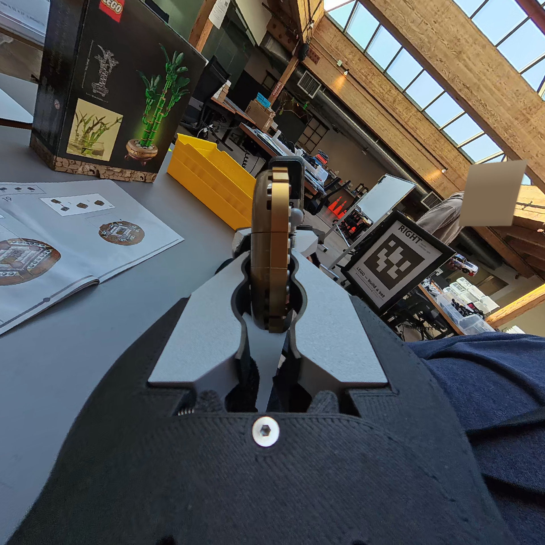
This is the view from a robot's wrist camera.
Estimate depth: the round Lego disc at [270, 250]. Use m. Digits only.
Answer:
0.105
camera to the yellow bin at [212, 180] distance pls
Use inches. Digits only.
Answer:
23.0
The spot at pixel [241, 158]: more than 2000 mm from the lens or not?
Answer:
yes
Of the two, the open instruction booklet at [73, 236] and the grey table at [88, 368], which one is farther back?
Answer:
open instruction booklet
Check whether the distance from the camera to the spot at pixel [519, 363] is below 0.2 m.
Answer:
no
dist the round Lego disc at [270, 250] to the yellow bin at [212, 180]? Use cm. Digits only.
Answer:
55.2
